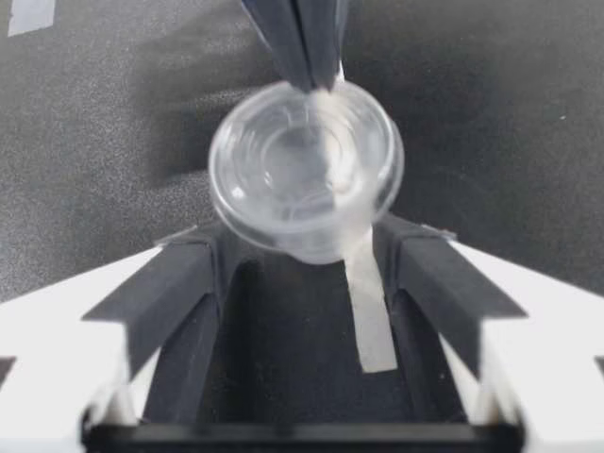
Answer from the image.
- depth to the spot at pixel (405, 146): 17.0 centimeters.
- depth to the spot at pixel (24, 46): 21.5 centimeters.
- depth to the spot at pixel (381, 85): 18.1 centimeters.
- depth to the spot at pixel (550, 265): 14.8 centimeters.
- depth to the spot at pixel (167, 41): 20.3 centimeters.
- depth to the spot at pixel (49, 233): 17.8 centimeters.
